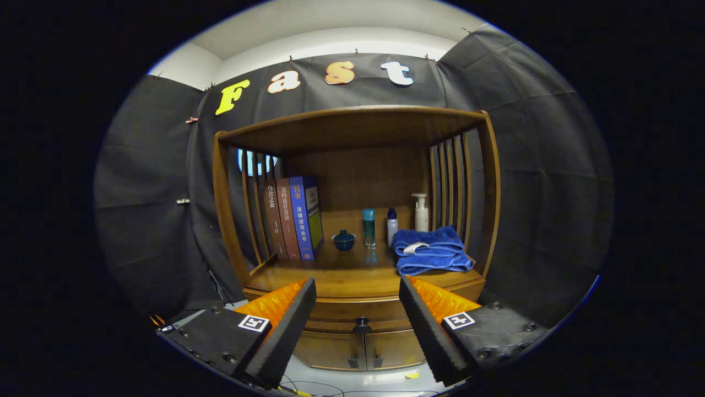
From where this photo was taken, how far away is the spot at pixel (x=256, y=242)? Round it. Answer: 40 cm.
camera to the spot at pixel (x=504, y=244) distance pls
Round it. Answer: 69 cm.
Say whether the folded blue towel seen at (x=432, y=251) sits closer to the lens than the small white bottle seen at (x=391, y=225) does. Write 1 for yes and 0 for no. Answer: 1
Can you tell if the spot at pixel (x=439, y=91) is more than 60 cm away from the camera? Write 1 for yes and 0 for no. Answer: 1
